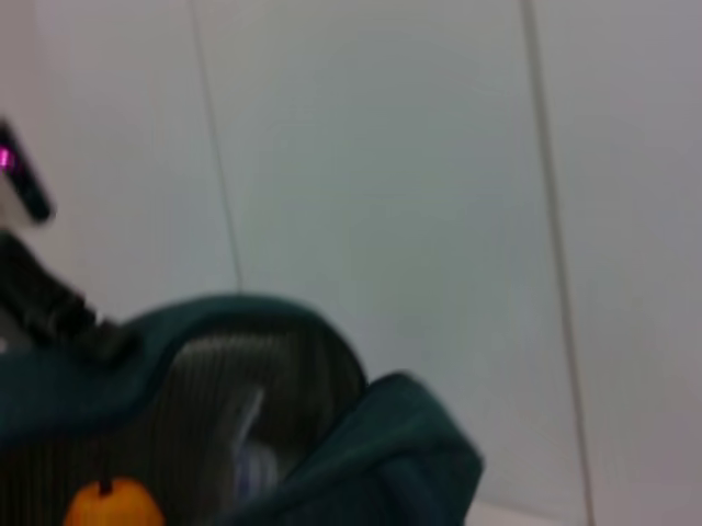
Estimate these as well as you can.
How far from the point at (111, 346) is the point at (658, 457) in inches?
13.3

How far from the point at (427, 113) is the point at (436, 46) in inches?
1.9

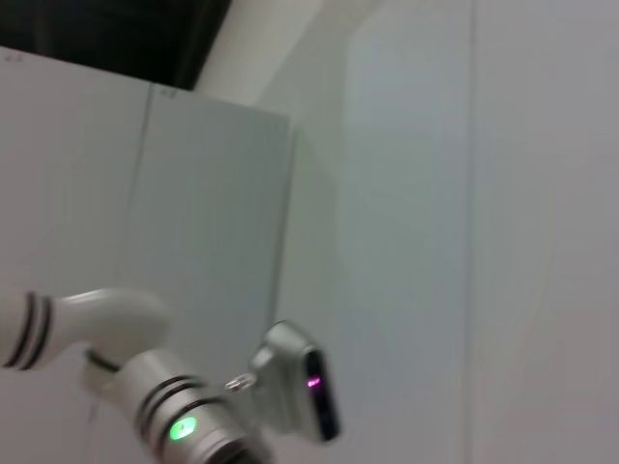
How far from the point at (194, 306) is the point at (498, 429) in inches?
31.5

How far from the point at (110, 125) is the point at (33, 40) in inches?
98.9

